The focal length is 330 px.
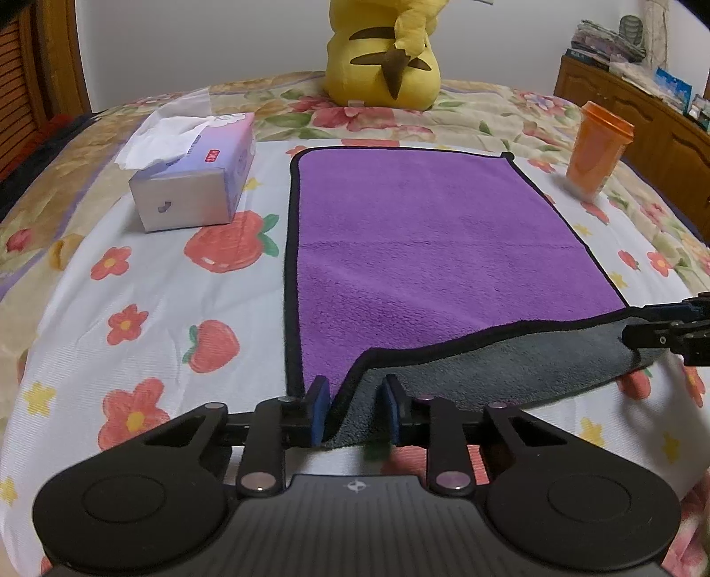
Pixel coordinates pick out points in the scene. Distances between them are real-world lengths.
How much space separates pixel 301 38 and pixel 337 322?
1.571 meters

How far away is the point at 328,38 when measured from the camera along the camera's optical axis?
1142mm

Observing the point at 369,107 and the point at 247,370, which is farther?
the point at 369,107

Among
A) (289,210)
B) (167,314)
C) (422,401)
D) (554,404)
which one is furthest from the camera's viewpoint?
(289,210)

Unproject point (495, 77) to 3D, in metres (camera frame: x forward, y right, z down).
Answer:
(1.350, 0.735, -1.248)

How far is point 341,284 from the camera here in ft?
0.714

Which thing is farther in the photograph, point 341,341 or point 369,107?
point 369,107

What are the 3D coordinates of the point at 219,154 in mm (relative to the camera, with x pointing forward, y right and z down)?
(237, -116, -128)

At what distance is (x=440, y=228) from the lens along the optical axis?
0.896ft

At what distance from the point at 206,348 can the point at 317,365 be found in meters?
0.070

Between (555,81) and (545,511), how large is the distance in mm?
2190

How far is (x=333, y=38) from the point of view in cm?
51.7

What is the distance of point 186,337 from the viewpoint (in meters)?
0.187

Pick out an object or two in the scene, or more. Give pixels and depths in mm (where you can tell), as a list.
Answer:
- bedsheet [132,311]: 196 mm
- purple towel [435,240]: 262 mm
- wooden cabinet [643,116]
- yellow Pikachu plush [384,57]: 457 mm
- tissue box [195,178]: 226 mm

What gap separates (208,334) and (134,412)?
0.226ft

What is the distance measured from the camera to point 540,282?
0.242 metres

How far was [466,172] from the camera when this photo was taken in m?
0.354

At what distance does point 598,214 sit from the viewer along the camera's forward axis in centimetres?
35.2
